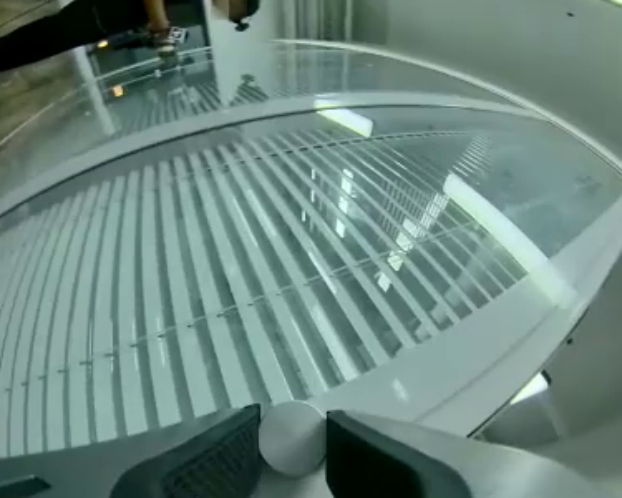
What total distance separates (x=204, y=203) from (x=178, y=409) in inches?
6.45

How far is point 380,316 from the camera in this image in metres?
0.150

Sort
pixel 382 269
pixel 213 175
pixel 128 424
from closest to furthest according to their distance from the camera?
pixel 128 424 < pixel 382 269 < pixel 213 175

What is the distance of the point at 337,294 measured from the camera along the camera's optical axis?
15.2 centimetres

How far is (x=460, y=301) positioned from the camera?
0.161m

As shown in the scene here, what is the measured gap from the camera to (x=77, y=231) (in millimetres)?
184

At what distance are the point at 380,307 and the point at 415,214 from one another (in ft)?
0.375

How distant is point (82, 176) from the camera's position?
0.283 m

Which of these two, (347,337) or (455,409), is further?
(347,337)

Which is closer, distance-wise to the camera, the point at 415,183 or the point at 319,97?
the point at 415,183

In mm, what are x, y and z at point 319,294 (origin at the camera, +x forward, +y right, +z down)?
(151, 5, 28)

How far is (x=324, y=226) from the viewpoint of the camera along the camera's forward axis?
19.9 centimetres

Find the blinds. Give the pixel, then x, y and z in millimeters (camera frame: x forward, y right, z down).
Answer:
[254,238], at (180, -41, -8)

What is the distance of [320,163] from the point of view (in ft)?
0.929

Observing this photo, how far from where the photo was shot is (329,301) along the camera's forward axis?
149 millimetres

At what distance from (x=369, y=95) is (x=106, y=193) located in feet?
1.634

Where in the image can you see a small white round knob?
[291, 445]

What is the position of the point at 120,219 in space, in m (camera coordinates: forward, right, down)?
(0.193, -0.173, -0.031)

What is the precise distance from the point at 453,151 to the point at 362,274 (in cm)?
30.3
